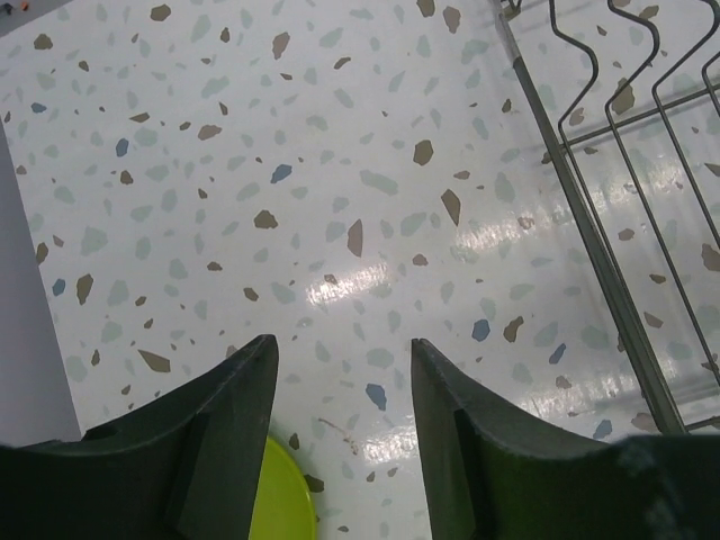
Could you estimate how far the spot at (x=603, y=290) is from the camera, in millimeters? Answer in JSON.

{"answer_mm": 295}

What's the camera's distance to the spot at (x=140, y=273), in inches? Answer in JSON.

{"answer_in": 14.2}

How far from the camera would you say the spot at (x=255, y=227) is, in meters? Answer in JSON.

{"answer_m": 0.344}

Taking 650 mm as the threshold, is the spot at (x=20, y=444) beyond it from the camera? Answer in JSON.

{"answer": false}

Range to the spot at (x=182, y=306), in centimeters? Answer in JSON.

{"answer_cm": 35.3}

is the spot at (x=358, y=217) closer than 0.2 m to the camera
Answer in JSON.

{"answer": false}

